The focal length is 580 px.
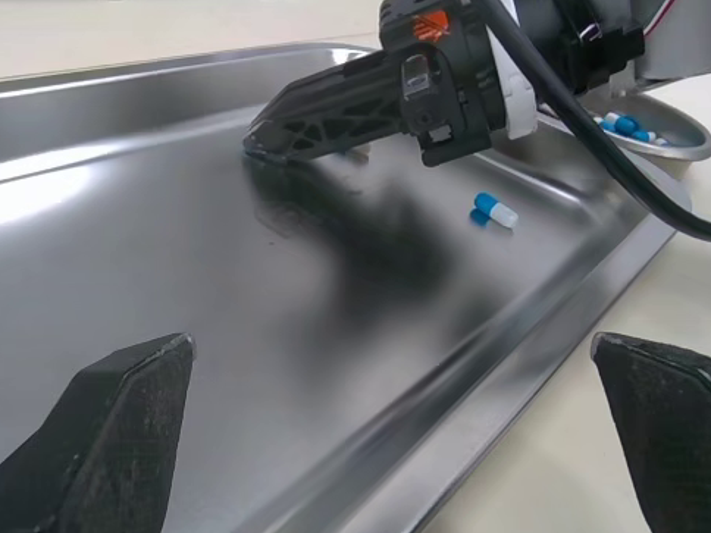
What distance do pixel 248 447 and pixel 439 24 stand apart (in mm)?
150

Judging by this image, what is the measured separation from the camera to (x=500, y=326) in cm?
18.3

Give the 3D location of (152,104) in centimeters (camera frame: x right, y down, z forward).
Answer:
(-8.9, -7.1, 25.7)

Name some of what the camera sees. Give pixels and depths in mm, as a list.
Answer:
- loose capsule (495,210): 243 mm

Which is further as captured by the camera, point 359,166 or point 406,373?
point 359,166

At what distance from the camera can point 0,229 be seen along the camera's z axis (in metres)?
0.180

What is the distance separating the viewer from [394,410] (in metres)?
0.146

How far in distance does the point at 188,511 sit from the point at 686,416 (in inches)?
3.59

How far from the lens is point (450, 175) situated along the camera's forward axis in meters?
0.274

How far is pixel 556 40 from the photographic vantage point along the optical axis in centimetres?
19.5

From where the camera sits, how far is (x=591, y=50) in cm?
19.6

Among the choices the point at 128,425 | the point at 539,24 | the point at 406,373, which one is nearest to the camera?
the point at 128,425

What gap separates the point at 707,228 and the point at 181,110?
0.215 metres

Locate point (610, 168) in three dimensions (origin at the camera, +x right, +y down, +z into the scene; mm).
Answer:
(66, -26, 153)

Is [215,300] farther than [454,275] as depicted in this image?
No

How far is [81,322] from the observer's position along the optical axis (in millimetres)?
153

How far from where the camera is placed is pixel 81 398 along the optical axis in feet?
0.232

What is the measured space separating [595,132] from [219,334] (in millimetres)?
111
